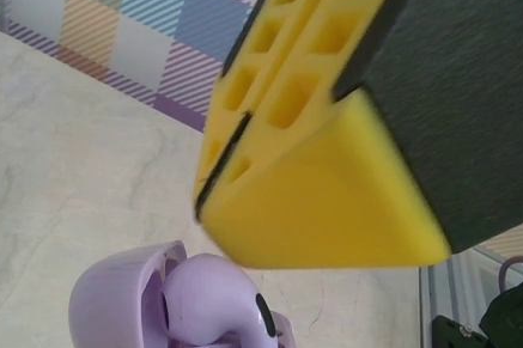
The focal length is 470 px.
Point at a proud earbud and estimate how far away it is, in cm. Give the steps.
Pixel: (213, 300)
Edge pixels: (165, 280), (276, 341)
Apparent size = √((276 - 165)² + (341 - 280)²) = 127 px
Actual size ≈ 2.0 cm
Depth = focal length · actual size / apparent size = 470 · 2.0 / 127 = 7.4 cm
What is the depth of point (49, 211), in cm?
44.3
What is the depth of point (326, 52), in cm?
7.6
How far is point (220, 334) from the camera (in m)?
0.075
